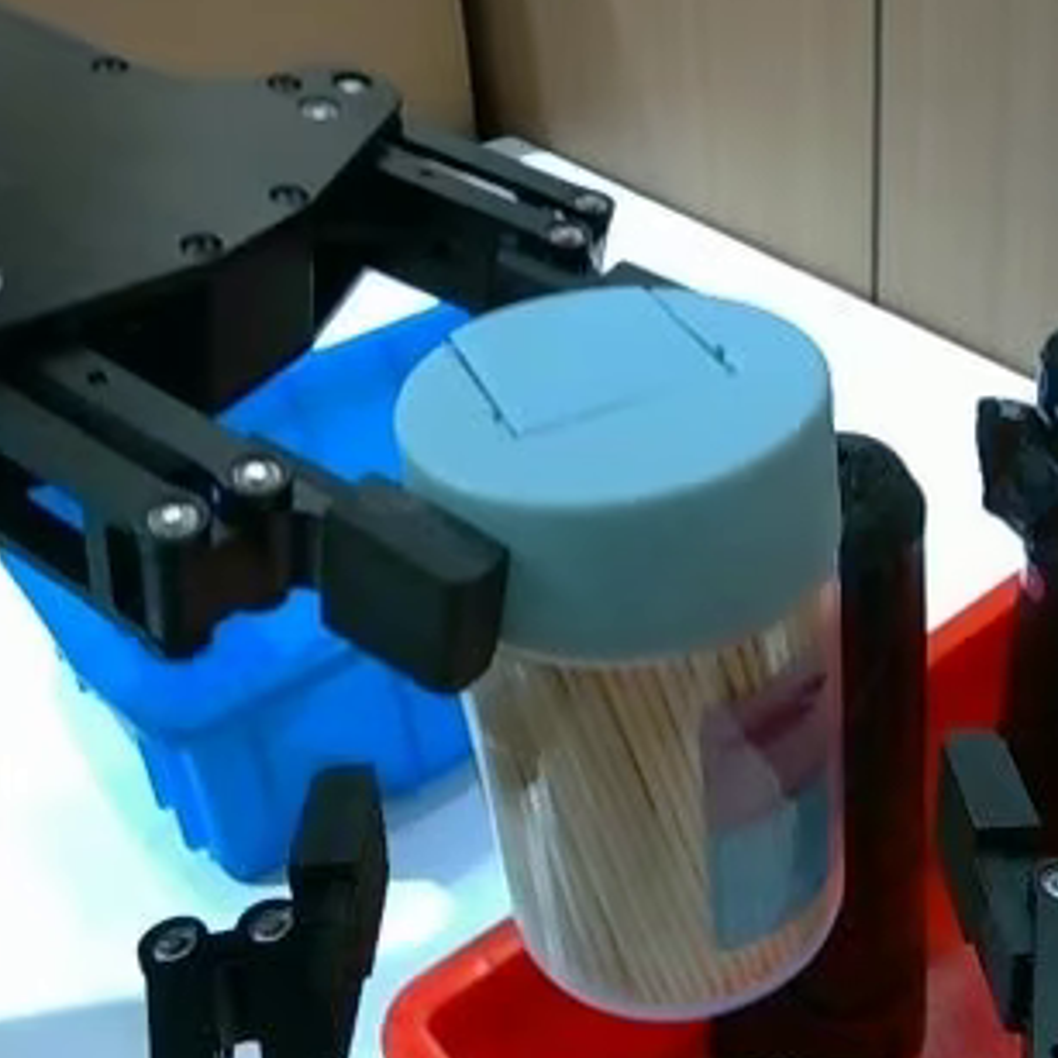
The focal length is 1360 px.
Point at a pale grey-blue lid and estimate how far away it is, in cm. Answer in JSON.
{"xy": [639, 432], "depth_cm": 14.2}
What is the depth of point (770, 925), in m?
0.17
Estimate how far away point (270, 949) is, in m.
0.14
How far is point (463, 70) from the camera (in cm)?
98.4
